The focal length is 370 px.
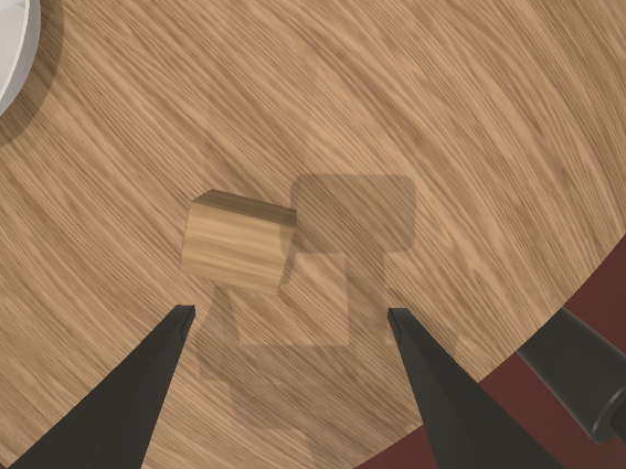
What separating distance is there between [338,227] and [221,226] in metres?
0.073

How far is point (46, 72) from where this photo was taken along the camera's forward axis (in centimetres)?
17.2

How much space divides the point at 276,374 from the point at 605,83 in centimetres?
31.0

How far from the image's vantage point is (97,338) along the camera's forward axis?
0.219 metres

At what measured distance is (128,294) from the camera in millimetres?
211

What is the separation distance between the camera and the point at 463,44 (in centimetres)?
18.0

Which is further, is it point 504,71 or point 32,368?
point 32,368

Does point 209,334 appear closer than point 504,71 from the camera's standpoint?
No

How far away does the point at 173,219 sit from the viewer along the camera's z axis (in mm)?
200

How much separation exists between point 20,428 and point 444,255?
1.366ft

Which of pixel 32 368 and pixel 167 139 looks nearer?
pixel 167 139

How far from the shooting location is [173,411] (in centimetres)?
23.7

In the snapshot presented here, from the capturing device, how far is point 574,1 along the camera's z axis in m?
0.170

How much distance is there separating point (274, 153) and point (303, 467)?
0.793 ft

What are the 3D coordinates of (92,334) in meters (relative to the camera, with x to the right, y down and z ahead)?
(-0.155, 0.071, 0.218)

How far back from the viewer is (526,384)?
40.42 inches

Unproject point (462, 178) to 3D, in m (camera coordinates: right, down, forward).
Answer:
(0.087, -0.033, 0.201)
